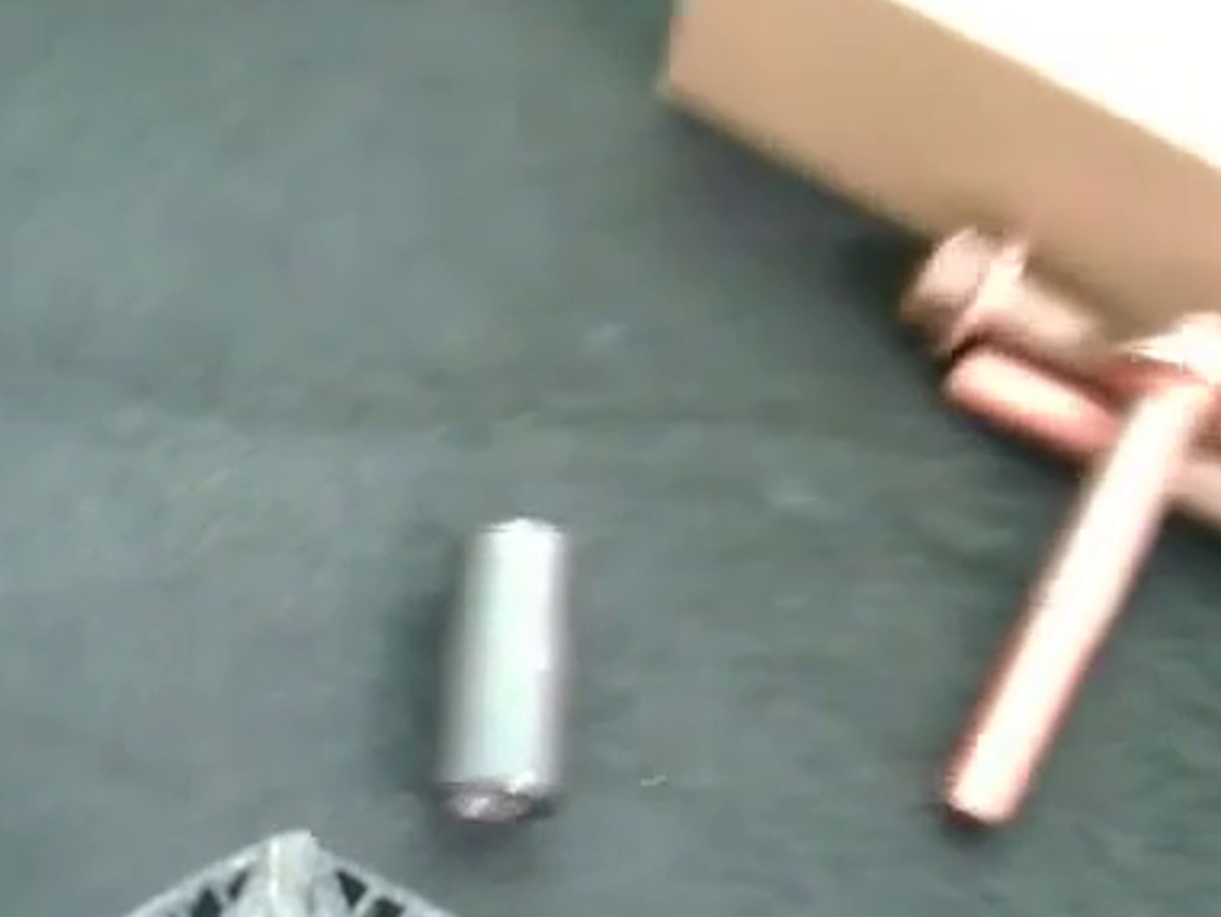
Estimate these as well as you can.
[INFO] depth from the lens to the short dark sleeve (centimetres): 18.2
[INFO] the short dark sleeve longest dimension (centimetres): 4.0
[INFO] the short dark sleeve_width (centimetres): 1.6
